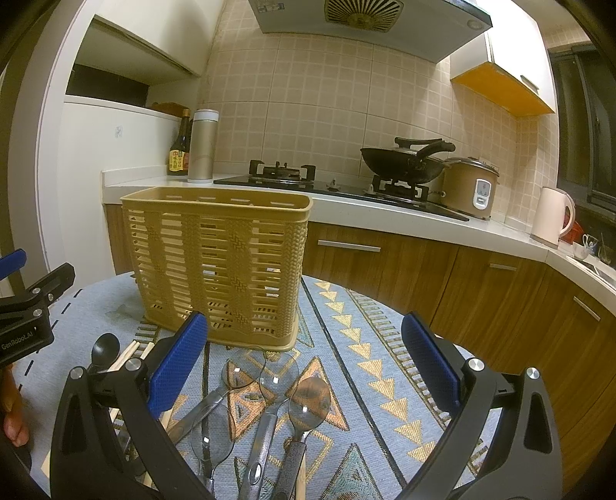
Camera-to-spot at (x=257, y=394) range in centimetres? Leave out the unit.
17
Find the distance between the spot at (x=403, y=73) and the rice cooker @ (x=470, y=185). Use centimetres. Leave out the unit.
63
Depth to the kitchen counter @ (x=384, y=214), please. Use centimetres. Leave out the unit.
49
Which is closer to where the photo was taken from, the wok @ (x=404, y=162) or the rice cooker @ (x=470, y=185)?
wok
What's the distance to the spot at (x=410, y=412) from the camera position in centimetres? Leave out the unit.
16
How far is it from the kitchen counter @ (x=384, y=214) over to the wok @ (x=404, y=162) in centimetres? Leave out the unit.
29
